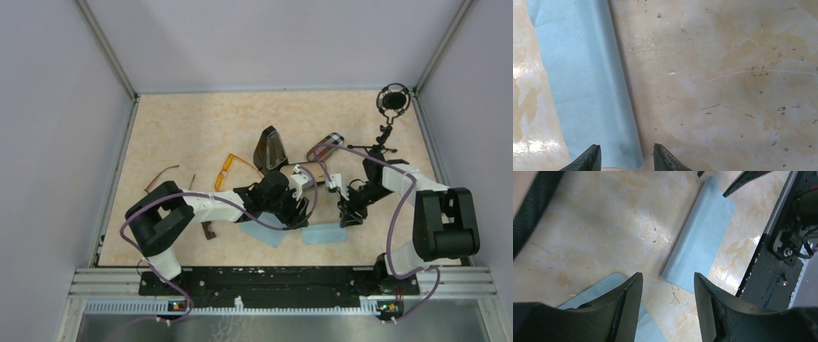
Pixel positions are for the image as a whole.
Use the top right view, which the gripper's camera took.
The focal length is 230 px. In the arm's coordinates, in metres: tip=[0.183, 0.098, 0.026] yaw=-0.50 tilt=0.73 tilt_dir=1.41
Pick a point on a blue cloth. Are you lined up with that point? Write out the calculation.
Blue cloth: at (581, 69)
Spot straight below the gripper: (633, 144)
Error right in the picture ≈ -0.040 m
Error up in the picture ≈ 0.052 m
Picture right, in the arm's axes = (cos(yaw), sin(yaw)) = (cos(-0.50), sin(-0.50)) = (0.878, -0.479)
Picture up, in the arm's axes = (-sin(yaw), cos(yaw)) = (0.479, 0.878)
Move = error right * picture right + error up * picture up = -0.040 * (0.878, -0.479) + 0.052 * (0.479, 0.878) = (-0.010, 0.065) m
Target = tip + move = (0.183, 0.098) + (-0.010, 0.065) = (0.173, 0.163) m
Length of the move = sqrt((-0.010)^2 + 0.065^2) = 0.066 m
Lined up (within 0.02 m)? 0.066 >= 0.02, so no
